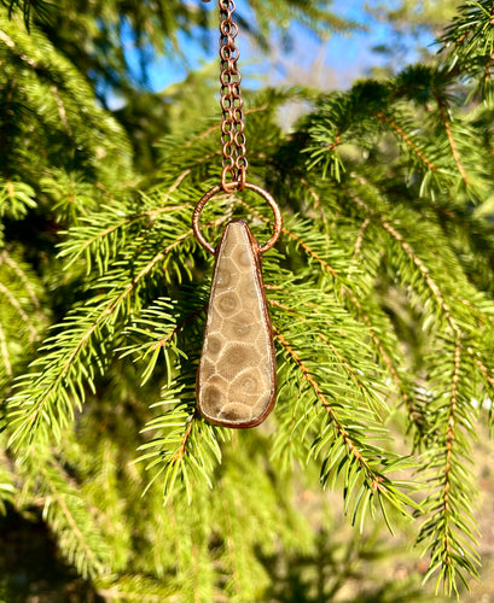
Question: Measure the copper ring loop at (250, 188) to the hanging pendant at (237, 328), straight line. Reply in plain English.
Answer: Somewhere around 1.3in.

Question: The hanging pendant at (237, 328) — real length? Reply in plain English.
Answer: That's around 2.0in.

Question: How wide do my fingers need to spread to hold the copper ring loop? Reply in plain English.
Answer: Roughly 0.8in.

